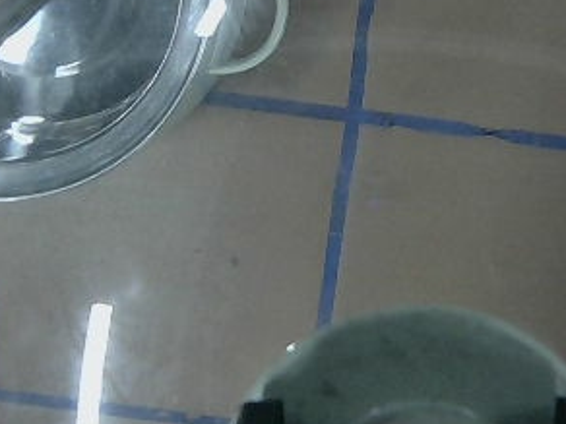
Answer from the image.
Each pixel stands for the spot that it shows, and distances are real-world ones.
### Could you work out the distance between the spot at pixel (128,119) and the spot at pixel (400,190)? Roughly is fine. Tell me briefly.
Best guess: 205 millimeters.

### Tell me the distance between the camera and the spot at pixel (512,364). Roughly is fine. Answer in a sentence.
It's roughly 156 millimeters from the lens.

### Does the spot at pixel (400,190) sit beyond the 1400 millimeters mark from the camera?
no

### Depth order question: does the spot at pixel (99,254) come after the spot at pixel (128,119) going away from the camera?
yes

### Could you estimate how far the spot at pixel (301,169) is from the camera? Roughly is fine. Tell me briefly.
Close to 602 millimeters.

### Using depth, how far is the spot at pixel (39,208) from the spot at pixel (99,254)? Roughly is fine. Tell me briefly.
Somewhere around 47 millimeters.

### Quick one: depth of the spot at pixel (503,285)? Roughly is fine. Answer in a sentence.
The camera is 618 millimeters from the spot at pixel (503,285).

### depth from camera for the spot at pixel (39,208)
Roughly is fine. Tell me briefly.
Around 572 millimeters.

